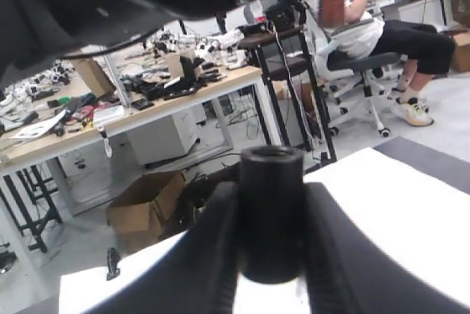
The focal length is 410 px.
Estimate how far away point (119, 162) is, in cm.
316.0
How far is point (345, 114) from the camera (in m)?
2.859
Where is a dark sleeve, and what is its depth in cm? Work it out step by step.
Position in the image: (271, 229)
Edge pixels: (271, 146), (271, 284)
Apparent size = 284 - 146 = 138 px
Actual size ≈ 3.4 cm
Depth = focal length · actual size / apparent size = 410 · 3.4 / 138 = 10.1 cm
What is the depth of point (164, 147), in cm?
290.2
